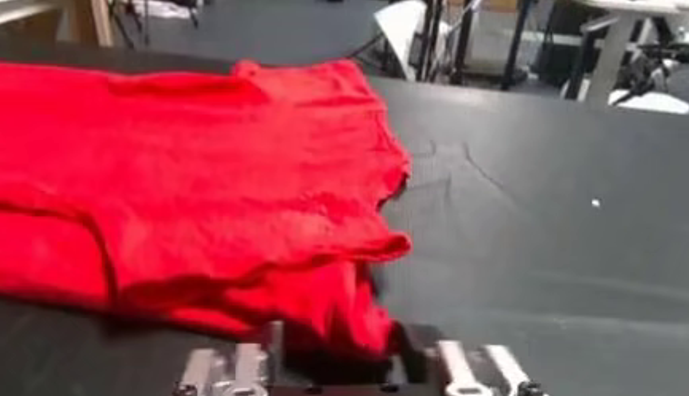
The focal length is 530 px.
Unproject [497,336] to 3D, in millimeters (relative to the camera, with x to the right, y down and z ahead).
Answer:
(76, 69, 263)

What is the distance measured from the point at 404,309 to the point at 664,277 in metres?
0.17

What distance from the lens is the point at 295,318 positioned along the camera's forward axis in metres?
0.25

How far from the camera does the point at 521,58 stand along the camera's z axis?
12.325ft

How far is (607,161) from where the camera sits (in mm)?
465

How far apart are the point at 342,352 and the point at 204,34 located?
4.13m

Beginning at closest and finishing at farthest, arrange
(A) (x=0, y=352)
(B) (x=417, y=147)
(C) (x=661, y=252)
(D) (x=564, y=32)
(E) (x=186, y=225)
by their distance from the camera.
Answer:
(A) (x=0, y=352) < (E) (x=186, y=225) < (C) (x=661, y=252) < (B) (x=417, y=147) < (D) (x=564, y=32)

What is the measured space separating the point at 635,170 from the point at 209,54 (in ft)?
11.37

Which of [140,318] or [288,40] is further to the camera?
[288,40]

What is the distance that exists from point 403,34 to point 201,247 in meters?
3.08

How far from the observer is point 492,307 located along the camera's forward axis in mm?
283

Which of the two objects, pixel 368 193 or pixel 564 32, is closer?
pixel 368 193

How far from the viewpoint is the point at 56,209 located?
0.30 m

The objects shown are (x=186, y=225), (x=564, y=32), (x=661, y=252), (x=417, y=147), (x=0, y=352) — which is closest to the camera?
(x=0, y=352)

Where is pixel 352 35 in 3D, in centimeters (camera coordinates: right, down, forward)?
(5.8, -131.9, 431.3)

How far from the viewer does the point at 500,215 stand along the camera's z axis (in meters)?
0.37

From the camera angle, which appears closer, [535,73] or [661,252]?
[661,252]

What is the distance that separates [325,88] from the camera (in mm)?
552

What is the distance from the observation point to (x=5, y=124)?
408 mm

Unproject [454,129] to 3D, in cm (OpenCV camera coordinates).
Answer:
(10.2, -6.4, 49.9)

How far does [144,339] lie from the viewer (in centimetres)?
23.8

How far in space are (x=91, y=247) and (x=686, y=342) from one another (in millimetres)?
315

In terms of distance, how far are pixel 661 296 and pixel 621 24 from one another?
1.42 meters
